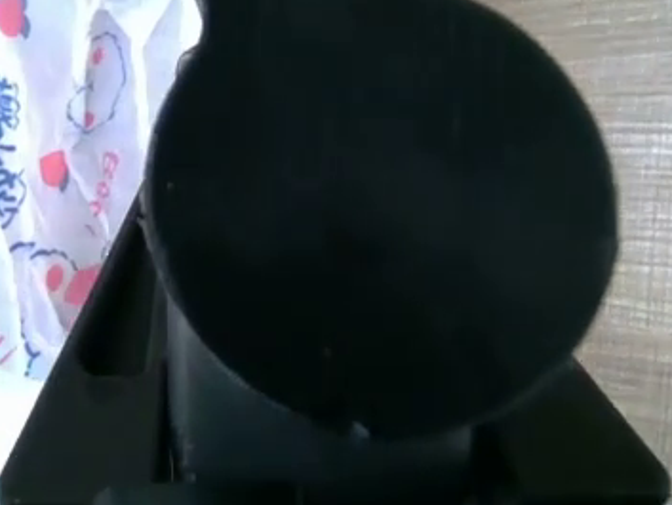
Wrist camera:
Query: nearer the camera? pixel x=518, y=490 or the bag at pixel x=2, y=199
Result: pixel x=518, y=490
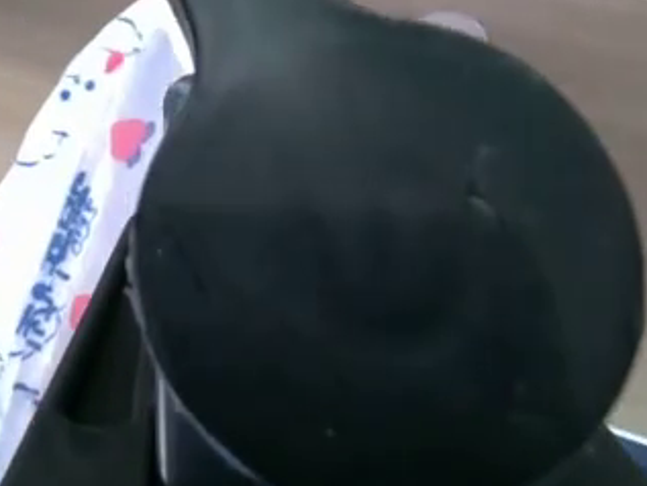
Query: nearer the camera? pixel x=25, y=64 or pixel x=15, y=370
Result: pixel x=15, y=370
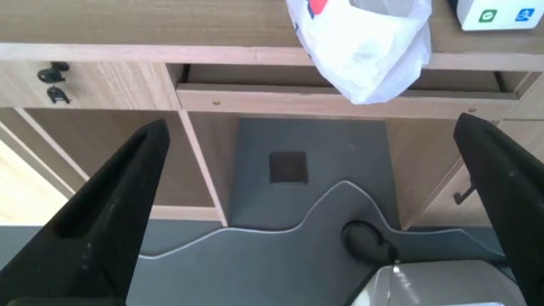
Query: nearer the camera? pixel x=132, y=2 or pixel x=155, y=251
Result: pixel x=132, y=2
